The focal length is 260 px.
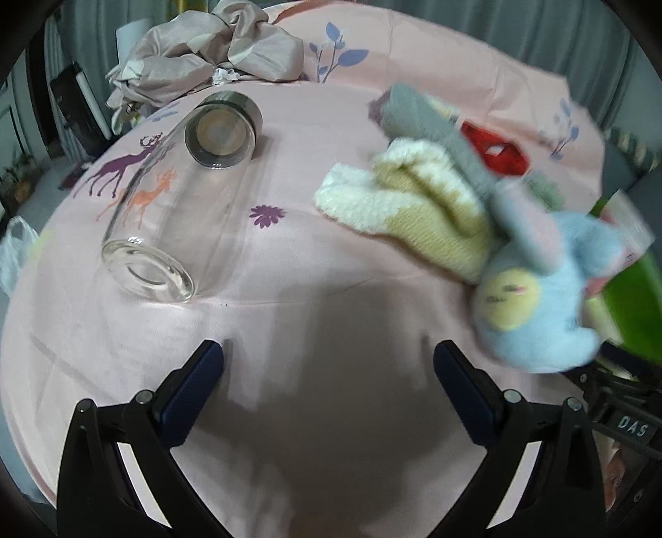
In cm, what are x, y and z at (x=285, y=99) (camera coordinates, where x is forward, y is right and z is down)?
(28.7, -6.4, -23.4)

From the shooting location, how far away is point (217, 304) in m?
0.12

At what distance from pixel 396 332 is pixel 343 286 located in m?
0.04

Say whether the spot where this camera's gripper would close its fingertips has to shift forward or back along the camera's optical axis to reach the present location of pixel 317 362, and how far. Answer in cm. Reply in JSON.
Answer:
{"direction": "back", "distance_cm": 2.1}

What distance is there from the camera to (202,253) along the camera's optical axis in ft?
0.45

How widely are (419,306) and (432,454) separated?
0.259 ft

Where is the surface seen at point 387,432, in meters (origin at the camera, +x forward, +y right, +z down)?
(0.093, 0.025, 0.071)

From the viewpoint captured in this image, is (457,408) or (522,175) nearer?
(457,408)

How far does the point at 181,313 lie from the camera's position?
0.11 metres

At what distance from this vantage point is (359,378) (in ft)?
0.35

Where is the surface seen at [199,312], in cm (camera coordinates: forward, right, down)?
(11.5, -6.7, 2.1)

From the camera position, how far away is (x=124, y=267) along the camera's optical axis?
0.09 meters

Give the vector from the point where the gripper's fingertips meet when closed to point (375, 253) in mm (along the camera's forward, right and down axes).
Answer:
(19, 27, -45)

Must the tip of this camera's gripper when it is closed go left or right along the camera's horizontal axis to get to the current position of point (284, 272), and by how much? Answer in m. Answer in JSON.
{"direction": "left", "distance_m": 0.025}

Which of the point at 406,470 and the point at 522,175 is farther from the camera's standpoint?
the point at 522,175

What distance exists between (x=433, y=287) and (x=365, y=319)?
0.156ft

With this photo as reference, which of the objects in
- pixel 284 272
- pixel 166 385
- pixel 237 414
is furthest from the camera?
pixel 284 272

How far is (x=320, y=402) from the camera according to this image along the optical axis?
9.9 centimetres

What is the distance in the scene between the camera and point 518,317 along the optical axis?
8.5cm

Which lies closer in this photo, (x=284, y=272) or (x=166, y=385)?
(x=166, y=385)

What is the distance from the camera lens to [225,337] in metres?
0.11

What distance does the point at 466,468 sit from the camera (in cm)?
8.1

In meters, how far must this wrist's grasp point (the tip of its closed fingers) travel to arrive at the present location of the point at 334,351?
0.02

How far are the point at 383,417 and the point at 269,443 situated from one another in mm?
51

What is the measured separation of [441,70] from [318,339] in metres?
0.55

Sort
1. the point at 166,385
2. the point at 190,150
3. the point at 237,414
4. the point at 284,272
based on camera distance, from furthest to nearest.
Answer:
the point at 190,150 → the point at 284,272 → the point at 237,414 → the point at 166,385

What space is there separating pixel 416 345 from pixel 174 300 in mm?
126
